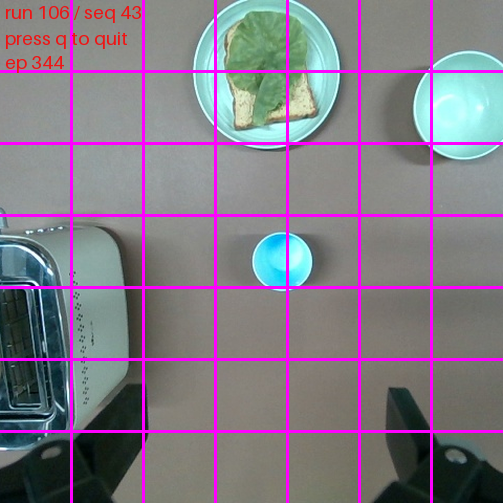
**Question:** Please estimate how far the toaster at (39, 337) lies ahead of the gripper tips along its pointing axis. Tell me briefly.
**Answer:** 0.286 metres forward.

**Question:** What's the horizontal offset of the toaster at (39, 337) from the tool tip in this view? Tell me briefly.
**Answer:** Looks like 0.277 metres to the left.

